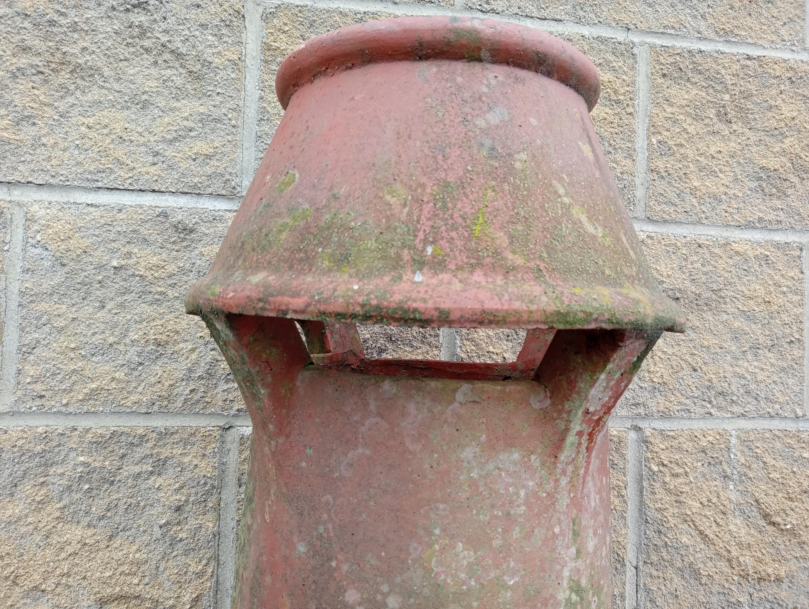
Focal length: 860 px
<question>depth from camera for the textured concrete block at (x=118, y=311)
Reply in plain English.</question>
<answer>The camera sees the textured concrete block at (x=118, y=311) at a depth of 34.7 inches.</answer>
